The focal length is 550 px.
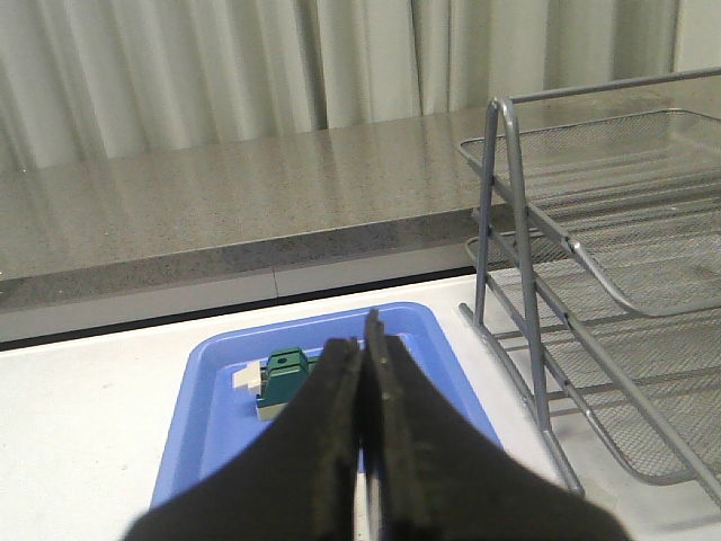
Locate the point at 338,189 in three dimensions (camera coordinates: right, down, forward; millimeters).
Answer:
(-35, -85, 843)

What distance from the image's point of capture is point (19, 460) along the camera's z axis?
514 millimetres

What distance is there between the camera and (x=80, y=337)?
2.365 feet

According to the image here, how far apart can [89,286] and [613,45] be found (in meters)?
1.180

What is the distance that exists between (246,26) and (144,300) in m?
0.704

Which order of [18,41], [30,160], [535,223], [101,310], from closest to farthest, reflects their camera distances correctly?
[535,223]
[101,310]
[18,41]
[30,160]

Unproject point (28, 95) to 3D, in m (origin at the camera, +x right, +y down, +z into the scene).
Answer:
(-0.694, -0.313, 1.162)

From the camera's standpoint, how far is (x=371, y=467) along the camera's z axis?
0.342ft

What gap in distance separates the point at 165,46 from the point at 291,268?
0.690m

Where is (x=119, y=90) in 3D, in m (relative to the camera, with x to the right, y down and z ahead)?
(-0.521, -0.334, 1.201)

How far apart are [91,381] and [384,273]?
1.210ft

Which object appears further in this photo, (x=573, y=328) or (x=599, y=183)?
(x=599, y=183)

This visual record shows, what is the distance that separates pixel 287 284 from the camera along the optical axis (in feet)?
2.382

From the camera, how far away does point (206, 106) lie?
1.247m

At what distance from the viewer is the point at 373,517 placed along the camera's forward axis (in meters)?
0.092

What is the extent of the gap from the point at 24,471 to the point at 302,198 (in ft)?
1.558

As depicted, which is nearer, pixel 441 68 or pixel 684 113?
pixel 684 113

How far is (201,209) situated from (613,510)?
2.151 feet

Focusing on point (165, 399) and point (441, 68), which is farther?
point (441, 68)

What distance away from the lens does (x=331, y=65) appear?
3.947 ft

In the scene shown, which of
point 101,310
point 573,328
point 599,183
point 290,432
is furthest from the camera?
point 101,310

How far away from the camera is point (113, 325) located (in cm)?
72.1

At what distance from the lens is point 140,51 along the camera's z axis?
46.08 inches
